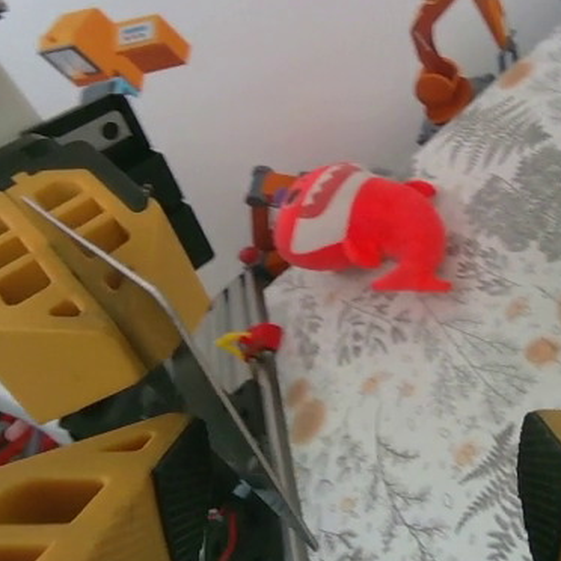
How far would I have to move to get from the thin dark credit card at (133,302) to the red plush at (361,226) in a straight line, in inches?
15.7 inches
Which is nearer to us in this shot, the red plush or the thin dark credit card?
the thin dark credit card
How wide does the red plush measure, in inches?
3.5 inches
